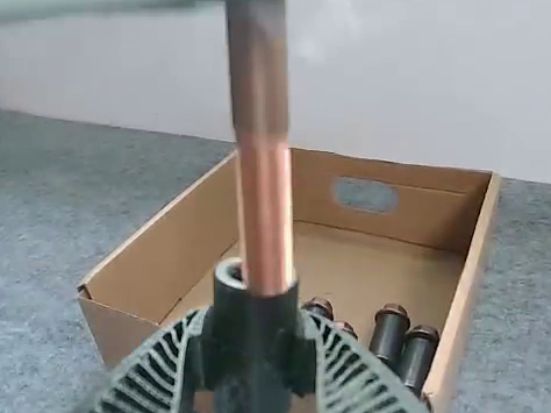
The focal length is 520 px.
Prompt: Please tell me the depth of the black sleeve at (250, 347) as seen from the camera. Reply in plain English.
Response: Roughly 11.4 centimetres.

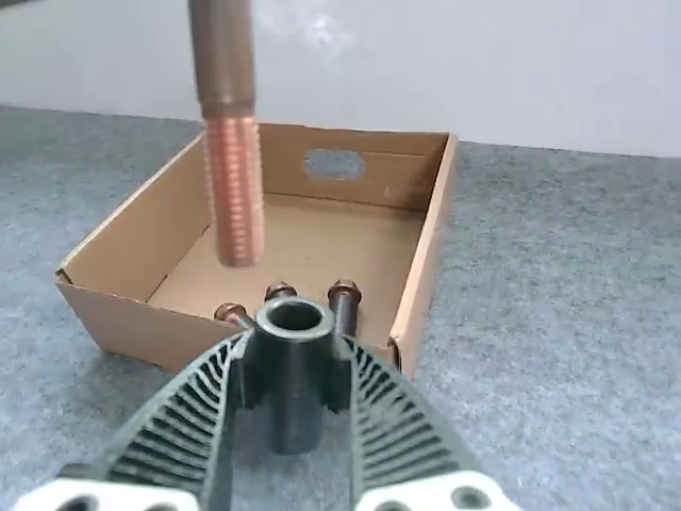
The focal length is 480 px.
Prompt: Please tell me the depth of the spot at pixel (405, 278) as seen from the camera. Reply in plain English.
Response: Roughly 32.0 centimetres.

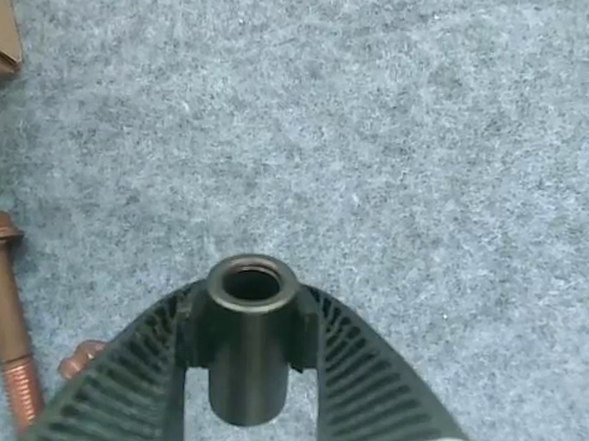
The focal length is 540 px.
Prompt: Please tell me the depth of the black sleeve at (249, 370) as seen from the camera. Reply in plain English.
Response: Roughly 11.5 centimetres.

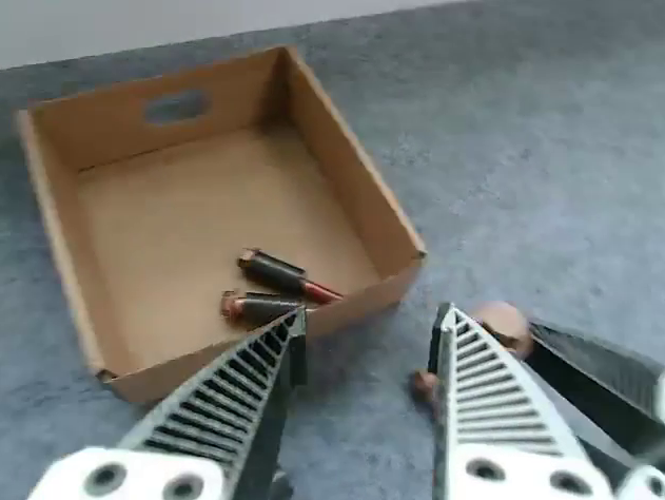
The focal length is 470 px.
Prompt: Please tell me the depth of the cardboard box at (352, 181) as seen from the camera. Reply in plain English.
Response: Roughly 33.3 centimetres.

